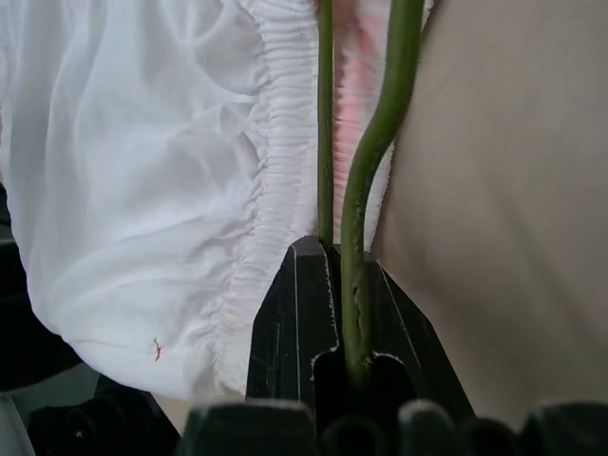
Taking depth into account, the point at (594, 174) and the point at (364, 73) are 0.061 metres apart.
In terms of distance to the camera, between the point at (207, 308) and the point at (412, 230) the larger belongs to the point at (207, 308).
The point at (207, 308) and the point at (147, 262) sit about 0.036 metres from each other.
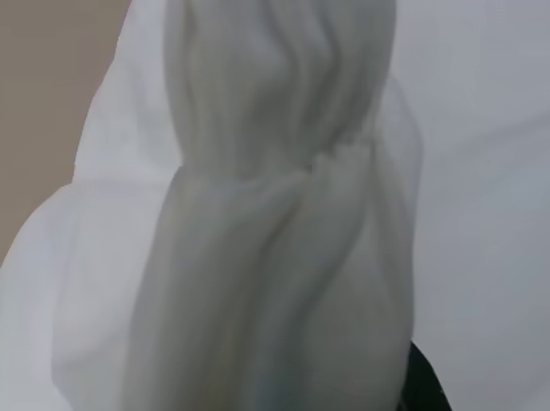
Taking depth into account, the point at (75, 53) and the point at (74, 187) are 0.084 metres apart.
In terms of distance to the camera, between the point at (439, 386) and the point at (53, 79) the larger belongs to the point at (53, 79).
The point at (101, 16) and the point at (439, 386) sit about 0.238 metres from each other.
